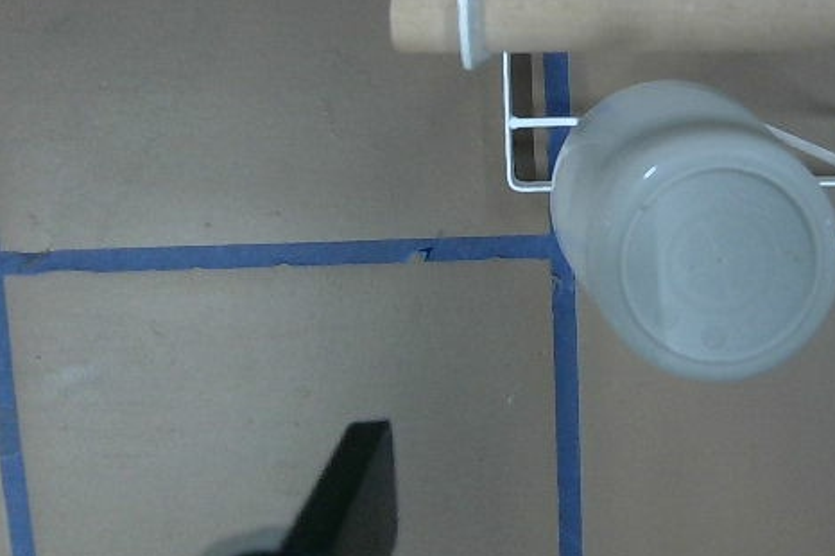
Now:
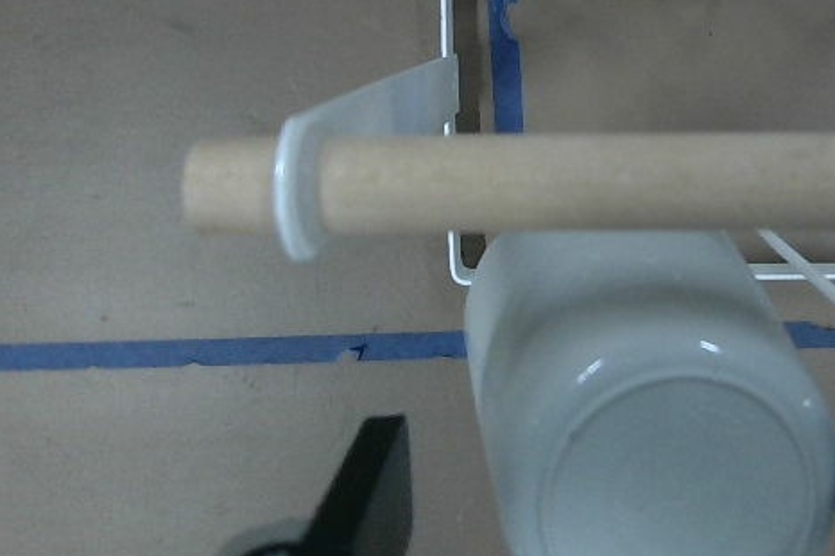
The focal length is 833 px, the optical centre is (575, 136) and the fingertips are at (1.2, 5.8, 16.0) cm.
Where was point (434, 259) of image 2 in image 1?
[492, 172]
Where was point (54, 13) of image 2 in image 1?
out of view
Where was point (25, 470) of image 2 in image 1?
[134, 358]
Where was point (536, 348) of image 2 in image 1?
[616, 163]
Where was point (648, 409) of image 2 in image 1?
[697, 194]
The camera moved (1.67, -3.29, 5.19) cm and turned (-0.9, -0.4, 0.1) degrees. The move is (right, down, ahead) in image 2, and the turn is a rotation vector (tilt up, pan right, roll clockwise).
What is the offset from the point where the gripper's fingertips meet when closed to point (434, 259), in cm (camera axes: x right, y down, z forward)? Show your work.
In image 1: (492, 172)
Lens distortion: small
Without the rotation = (492, 172) rotated by (0.9, 0.4, -0.1) degrees = (498, 159)
Disparity in y = 159 - 259 = -100 px
Pixels from centre = 159 - 136 = 23 px
Depth = (focal length * move down - pixels from centre * move ahead) / disparity = (833 * (-3.29) - 23 * 5.19) / (-100) = (-2740.57 - 119.37) / (-100) = -2859.94 / (-100) = 28.6 cm
Right of the camera = (x - centre x) * depth / focal length = (434 - 575) * 28.6 / 833 = -4.8 cm
Down from the camera = (y - centre y) * depth / focal length = (259 - 136) * 28.6 / 833 = 4.2 cm
Offset = (right, down, depth) - fingertips = (-4.8, 4.2, 28.6) - (1.2, 5.8, 16.0) = (-6.0, -1.6, 12.6) cm
Would closing now pinch that exact spot? no
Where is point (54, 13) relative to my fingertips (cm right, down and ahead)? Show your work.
In image 1: out of view, so can't triangulate
Estimated depth ~ 27.8 cm
Right of the camera = (x - centre x) * depth / focal length = (54 - 575) * 27.8 / 833 = -17.4 cm
Down from the camera = (y - centre y) * depth / focal length = (13 - 136) * 27.8 / 833 = -4.1 cm
Offset = (right, down, depth) - fingertips = (-17.4, -4.1, 27.8) - (1.2, 5.8, 16.0) = (-18.6, -9.9, 11.8) cm
Would closing now pinch that exact spot? no
